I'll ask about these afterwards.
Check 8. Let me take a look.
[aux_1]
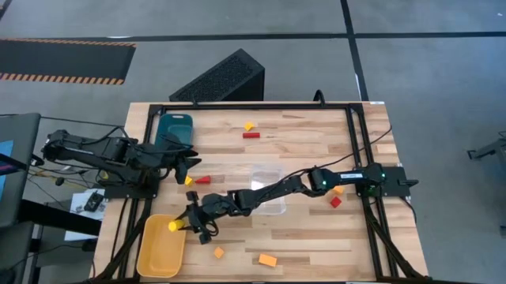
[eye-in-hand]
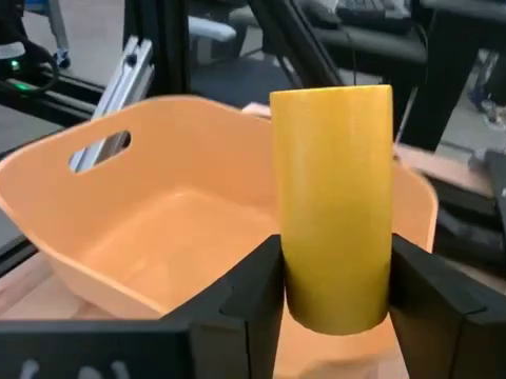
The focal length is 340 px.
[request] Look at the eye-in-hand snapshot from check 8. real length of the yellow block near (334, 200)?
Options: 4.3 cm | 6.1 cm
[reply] 6.1 cm
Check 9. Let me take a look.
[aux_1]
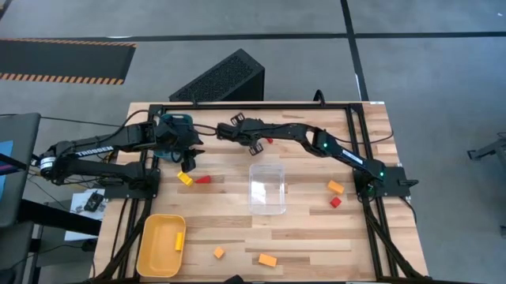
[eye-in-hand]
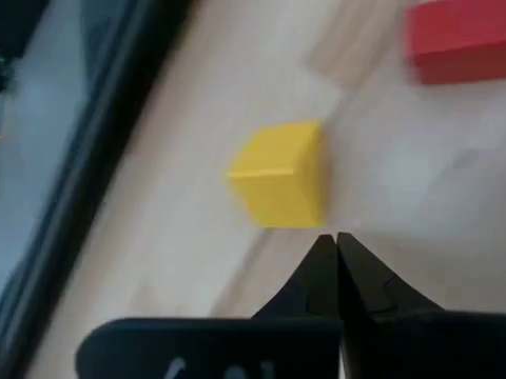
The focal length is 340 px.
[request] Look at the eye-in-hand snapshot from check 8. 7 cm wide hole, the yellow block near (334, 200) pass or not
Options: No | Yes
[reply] Yes
